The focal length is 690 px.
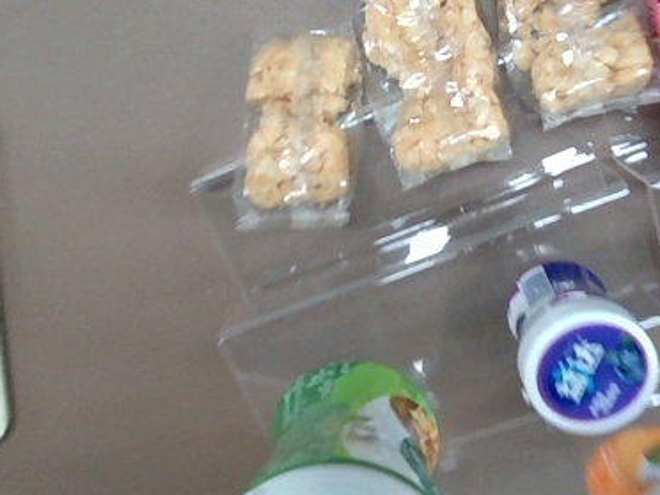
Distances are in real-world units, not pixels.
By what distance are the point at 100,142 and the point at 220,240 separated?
0.098 m

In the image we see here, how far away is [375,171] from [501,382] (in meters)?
0.165

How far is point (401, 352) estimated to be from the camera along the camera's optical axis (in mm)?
458

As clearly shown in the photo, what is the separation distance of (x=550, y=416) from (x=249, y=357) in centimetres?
25.0

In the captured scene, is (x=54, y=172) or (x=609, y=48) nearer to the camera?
(x=609, y=48)

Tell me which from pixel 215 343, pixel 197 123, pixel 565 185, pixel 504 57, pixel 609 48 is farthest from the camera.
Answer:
pixel 215 343

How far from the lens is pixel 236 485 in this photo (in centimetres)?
50.3

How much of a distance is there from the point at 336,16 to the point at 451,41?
0.080m

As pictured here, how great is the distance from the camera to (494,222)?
0.428m

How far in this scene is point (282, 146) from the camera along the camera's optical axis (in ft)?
1.282

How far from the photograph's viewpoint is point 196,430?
49.7 cm

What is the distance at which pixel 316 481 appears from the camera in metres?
0.131

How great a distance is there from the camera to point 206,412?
19.36 inches

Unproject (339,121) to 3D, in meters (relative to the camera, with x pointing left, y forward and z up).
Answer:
(-0.006, 0.395, 0.071)

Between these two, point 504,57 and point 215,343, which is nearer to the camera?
point 504,57

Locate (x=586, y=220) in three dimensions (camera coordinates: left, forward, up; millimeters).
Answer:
(-160, 419, 17)

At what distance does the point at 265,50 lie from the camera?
41.0cm

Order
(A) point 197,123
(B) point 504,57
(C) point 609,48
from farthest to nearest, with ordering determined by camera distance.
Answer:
(A) point 197,123 → (B) point 504,57 → (C) point 609,48

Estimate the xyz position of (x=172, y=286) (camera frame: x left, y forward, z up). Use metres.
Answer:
(0.106, 0.473, -0.027)

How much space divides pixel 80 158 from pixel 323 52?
0.178 meters

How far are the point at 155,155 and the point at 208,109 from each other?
0.154 feet

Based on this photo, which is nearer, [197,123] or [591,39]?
[591,39]

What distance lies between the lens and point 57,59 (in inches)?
17.65
